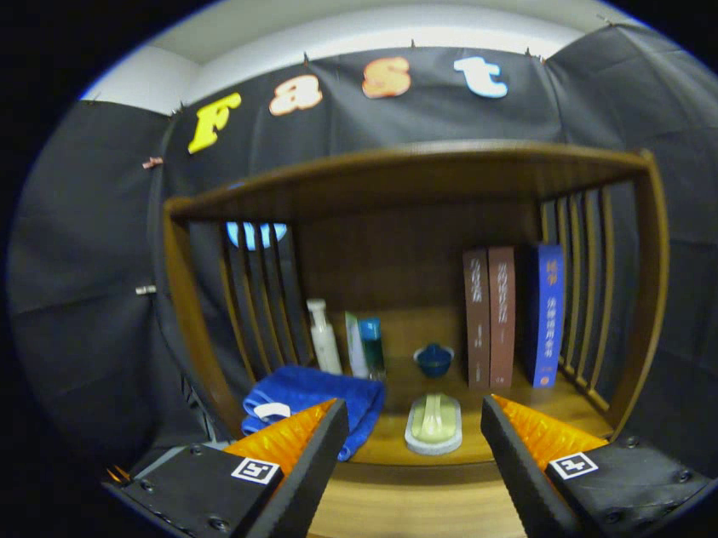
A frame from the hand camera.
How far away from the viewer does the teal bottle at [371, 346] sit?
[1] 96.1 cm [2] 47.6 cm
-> 2
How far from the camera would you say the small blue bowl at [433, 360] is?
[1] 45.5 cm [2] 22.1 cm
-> 1
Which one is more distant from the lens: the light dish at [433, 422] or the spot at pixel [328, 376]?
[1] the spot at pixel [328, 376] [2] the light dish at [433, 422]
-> 1
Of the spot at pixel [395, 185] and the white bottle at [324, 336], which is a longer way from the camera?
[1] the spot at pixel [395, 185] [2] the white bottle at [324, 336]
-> 2
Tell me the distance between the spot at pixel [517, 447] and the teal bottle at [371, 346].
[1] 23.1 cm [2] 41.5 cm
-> 2
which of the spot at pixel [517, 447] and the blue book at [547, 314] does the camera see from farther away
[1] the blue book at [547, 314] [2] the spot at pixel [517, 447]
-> 1
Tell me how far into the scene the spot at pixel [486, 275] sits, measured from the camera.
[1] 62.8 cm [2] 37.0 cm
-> 2
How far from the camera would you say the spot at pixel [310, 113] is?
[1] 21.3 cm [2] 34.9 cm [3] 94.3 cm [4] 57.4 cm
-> 3
